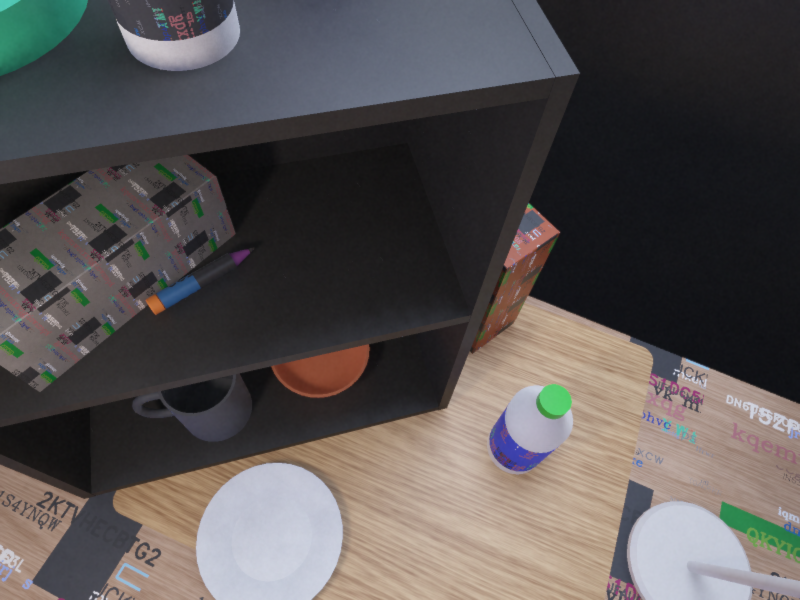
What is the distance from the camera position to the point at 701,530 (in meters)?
0.625

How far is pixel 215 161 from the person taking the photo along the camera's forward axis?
51.6 cm

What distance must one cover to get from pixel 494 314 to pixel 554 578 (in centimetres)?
29.0

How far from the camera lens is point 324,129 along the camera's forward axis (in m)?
0.253

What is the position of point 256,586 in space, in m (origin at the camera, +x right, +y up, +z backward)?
(-0.147, -0.293, -0.585)

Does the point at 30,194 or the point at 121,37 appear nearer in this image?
the point at 121,37

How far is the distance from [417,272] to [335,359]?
0.820 ft

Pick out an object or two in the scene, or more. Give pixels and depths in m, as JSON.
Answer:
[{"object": "bottle", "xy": [530, 428], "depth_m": 0.551}, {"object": "mug", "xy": [200, 400], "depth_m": 0.667}]

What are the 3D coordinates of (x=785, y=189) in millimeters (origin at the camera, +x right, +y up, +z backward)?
(574, 164, -850)

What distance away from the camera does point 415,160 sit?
0.545 metres

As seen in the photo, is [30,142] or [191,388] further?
[191,388]

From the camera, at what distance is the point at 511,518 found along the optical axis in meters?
0.637

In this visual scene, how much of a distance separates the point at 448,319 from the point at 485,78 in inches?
9.45

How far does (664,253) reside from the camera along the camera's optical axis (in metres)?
1.059

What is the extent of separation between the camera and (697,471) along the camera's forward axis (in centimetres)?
67.4

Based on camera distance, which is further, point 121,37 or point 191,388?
point 191,388

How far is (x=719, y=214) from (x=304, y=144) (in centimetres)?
73.6

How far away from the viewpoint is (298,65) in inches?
10.14
